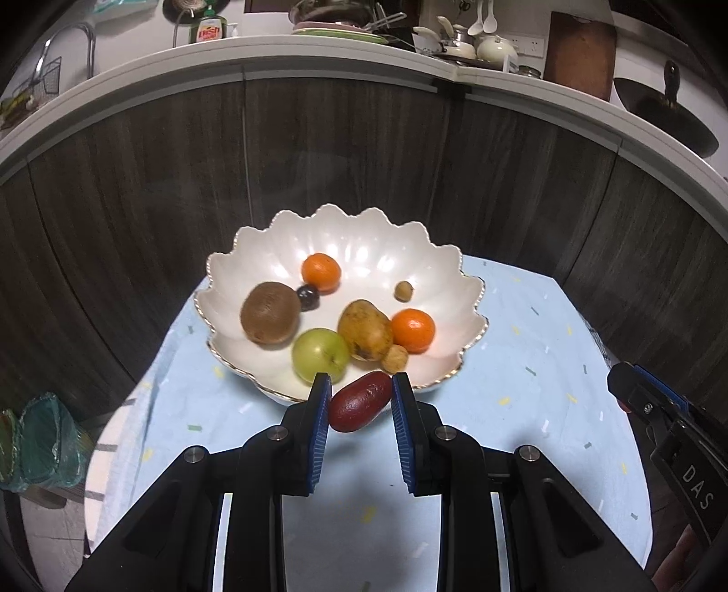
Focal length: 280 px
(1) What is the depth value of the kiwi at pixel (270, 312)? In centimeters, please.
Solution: I'd say 24 centimeters.
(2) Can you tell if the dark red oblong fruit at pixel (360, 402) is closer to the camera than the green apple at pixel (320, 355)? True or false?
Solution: True
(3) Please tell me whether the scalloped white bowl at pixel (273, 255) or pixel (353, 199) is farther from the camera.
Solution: Farther: pixel (353, 199)
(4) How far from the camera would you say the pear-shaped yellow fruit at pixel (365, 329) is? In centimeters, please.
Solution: That's 23 centimeters.
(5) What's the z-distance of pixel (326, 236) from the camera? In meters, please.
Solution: Pixel (326, 236) sits about 0.36 meters away.
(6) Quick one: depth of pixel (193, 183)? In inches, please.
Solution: Its depth is about 14 inches.
